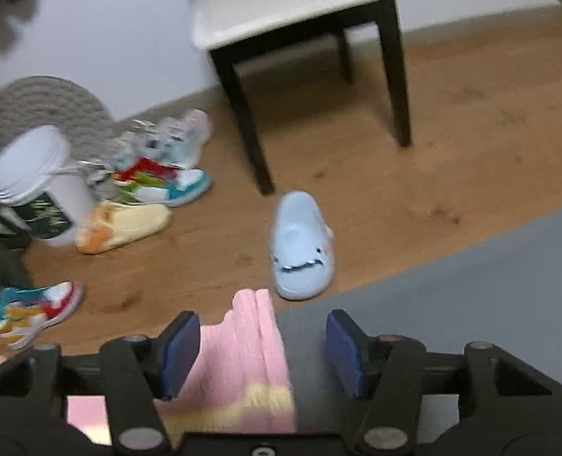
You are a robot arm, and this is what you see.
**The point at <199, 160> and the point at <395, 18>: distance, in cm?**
Approx. 65 cm.

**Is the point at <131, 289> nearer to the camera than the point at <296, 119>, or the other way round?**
The point at <131, 289>.

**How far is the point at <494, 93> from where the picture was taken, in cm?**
Approx. 105 cm.

